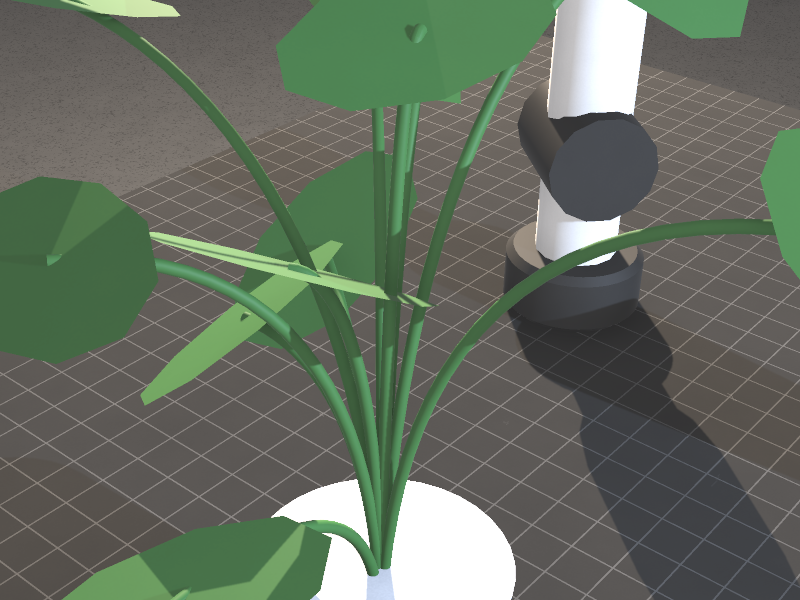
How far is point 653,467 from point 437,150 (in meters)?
0.360

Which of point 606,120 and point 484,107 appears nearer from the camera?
point 484,107

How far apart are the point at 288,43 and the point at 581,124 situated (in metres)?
0.327

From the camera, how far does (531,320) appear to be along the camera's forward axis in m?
0.716

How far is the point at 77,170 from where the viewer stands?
270.0cm

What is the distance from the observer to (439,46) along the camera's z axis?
0.355m

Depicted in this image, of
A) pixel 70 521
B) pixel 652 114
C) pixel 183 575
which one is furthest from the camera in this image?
pixel 652 114

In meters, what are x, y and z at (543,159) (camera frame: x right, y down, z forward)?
(0.074, -0.073, 0.669)

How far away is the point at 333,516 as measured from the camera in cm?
45.7

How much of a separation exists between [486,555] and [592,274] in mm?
285

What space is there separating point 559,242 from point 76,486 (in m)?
0.283

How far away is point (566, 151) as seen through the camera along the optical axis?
65.5 cm

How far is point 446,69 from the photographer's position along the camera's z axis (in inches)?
13.75

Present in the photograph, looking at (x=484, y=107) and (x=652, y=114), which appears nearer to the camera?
(x=484, y=107)

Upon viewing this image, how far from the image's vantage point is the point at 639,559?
1.835ft

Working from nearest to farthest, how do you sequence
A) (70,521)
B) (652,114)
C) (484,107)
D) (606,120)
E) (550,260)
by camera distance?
(484,107)
(70,521)
(606,120)
(550,260)
(652,114)

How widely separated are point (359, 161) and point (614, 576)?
0.208 meters

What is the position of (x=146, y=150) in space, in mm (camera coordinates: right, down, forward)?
(-547, -322, 2789)

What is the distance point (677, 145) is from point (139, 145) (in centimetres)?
204.8

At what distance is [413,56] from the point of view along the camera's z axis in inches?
13.83

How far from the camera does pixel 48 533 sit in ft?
1.855

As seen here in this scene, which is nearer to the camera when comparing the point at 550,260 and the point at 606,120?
the point at 606,120

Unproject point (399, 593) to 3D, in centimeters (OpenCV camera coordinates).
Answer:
(0.0, 9.6, 42.5)
